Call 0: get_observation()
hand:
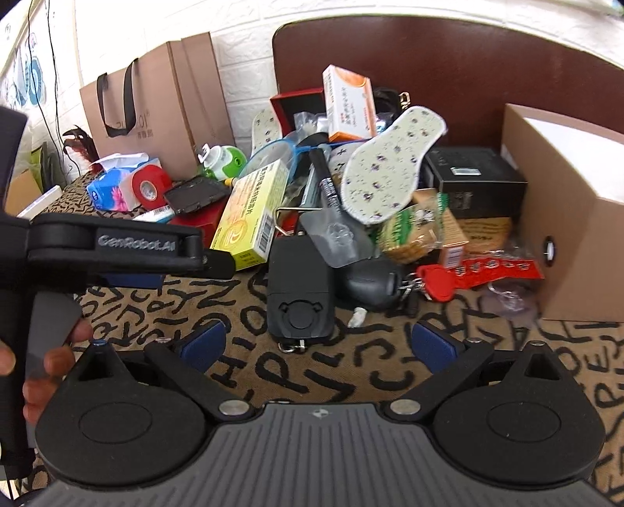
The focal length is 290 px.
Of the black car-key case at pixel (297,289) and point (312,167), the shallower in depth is the black car-key case at pixel (297,289).
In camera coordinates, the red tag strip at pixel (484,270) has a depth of 0.222 metres.
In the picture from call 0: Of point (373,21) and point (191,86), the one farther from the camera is point (191,86).
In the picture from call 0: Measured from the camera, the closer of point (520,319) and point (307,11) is point (520,319).
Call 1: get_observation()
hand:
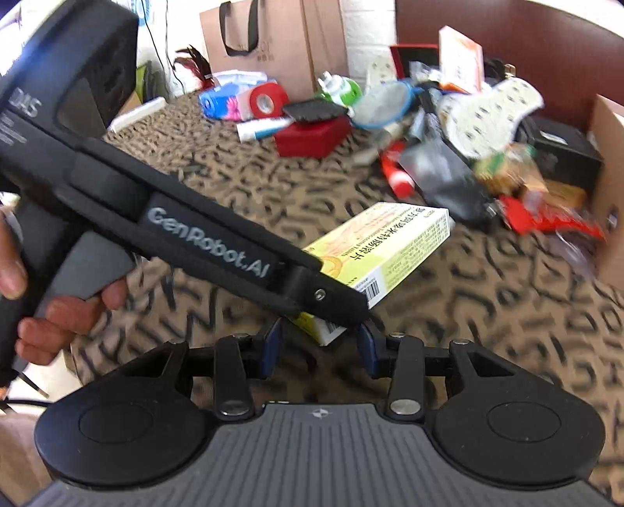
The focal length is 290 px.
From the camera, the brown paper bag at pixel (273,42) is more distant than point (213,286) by 0.232 metres.
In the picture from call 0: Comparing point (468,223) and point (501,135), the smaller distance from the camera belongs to point (468,223).
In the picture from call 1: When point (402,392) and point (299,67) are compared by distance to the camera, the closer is point (402,392).
